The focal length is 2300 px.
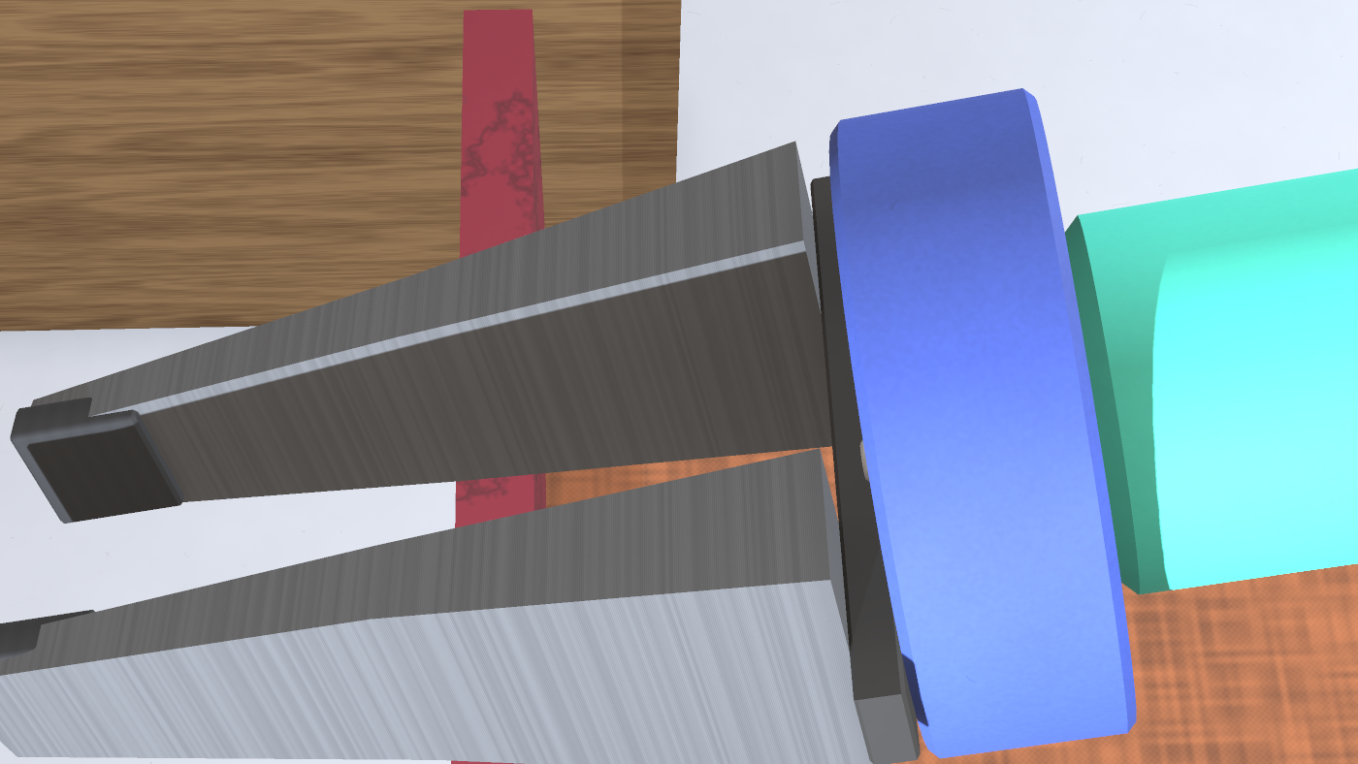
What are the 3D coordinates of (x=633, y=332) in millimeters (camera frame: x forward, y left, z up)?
(308, 6, 7)

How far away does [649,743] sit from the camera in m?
0.29

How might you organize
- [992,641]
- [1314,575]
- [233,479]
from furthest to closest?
[1314,575]
[233,479]
[992,641]

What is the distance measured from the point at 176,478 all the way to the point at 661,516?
0.09 m

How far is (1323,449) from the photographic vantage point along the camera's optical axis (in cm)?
26.8

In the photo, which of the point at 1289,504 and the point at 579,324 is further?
the point at 579,324

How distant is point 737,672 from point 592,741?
2.5 centimetres

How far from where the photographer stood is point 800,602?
261 mm

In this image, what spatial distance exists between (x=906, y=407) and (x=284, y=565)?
4.609 ft

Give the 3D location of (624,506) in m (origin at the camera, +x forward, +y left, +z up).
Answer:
(0.275, 0.007, -0.015)

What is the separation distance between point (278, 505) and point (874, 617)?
141.2cm

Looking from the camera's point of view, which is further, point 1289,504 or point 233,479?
point 233,479

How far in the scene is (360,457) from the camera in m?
0.33

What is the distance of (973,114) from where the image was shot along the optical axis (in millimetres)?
278

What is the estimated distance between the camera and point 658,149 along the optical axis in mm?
1541

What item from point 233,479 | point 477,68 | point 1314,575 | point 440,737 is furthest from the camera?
point 1314,575

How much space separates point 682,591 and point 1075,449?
0.155 feet

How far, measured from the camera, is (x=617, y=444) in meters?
0.32

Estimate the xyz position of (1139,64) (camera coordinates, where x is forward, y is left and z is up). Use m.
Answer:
(1.861, -0.372, 0.257)

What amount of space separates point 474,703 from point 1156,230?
102 millimetres

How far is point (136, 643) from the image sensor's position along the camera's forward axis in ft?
0.94

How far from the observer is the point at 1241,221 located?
0.28 m

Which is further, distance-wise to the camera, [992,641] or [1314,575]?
[1314,575]
